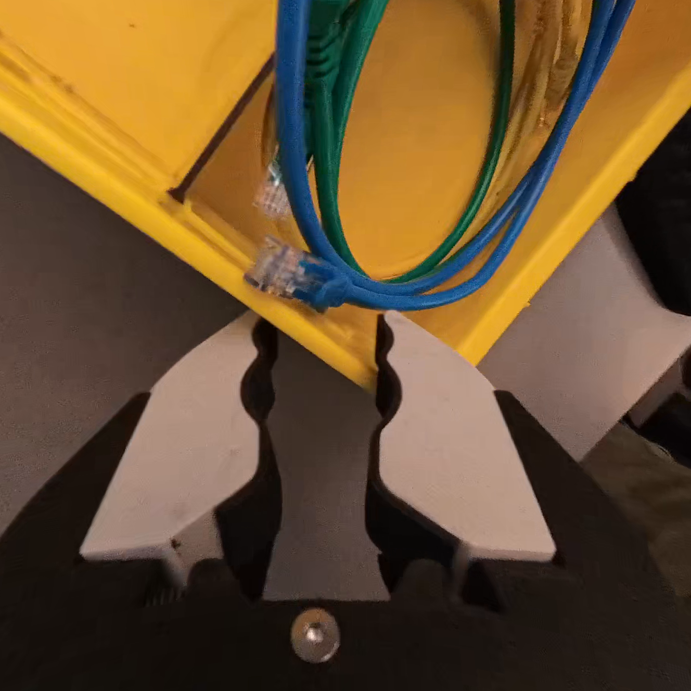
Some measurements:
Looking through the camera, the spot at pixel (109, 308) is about 18 cm away.
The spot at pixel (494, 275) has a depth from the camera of 18 cm.
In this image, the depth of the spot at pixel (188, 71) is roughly 16 cm.
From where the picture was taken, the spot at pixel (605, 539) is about 7 cm away.
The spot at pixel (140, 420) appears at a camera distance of 8 cm.
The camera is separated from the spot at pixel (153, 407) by 9 cm.
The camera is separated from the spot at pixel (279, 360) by 22 cm.
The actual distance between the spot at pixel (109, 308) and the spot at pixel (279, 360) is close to 8 cm.
